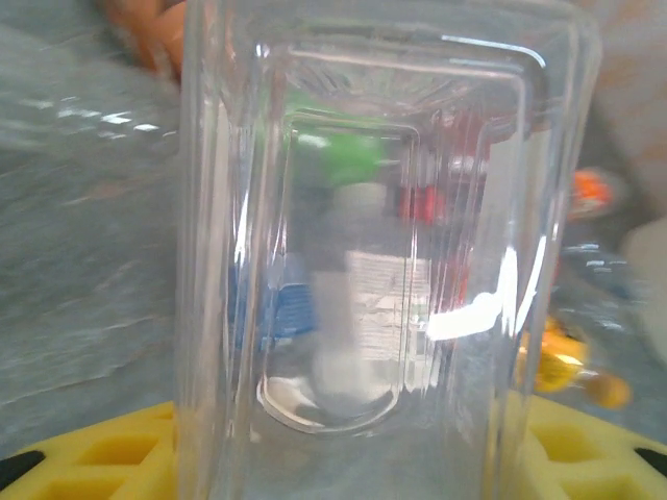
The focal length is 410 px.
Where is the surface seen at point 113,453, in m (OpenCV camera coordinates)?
(-0.034, 0.032, 0.065)

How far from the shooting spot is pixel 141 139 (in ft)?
0.899

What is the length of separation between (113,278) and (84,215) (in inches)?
1.66

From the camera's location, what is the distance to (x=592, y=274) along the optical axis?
47.5 centimetres

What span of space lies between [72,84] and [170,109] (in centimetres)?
6.1

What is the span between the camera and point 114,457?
64mm

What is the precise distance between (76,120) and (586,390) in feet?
1.575

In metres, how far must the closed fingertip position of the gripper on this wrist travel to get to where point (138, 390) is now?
0.173

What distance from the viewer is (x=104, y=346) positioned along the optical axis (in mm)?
224

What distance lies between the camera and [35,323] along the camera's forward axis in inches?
8.36

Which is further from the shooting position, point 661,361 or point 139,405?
point 661,361

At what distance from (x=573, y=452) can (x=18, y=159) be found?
11.41 inches

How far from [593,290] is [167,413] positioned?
1.678 feet

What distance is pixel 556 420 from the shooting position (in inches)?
2.68

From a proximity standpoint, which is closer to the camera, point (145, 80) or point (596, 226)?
point (145, 80)

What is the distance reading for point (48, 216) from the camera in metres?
0.232

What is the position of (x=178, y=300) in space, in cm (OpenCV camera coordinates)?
(-9.1, 3.0, 25.0)

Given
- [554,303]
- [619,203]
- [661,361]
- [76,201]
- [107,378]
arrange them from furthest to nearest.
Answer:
[619,203], [661,361], [554,303], [76,201], [107,378]

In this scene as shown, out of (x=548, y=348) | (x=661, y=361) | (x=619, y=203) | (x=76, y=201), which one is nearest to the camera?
(x=76, y=201)

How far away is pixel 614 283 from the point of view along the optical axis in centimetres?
49.0

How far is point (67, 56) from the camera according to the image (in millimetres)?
269

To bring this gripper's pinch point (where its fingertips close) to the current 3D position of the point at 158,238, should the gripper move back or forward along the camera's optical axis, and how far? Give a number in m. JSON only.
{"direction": "forward", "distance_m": 0.164}

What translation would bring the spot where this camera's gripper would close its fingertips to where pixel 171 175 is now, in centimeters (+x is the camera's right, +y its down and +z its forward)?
(-10.7, -8.6, 18.2)

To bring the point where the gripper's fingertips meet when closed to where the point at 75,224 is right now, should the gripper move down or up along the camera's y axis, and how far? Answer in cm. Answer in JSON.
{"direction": "up", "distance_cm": 5.0}

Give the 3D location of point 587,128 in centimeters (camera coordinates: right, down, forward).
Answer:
(38.6, -18.3, 60.6)

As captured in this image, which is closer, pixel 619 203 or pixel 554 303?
pixel 554 303

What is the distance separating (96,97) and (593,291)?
1.700 feet
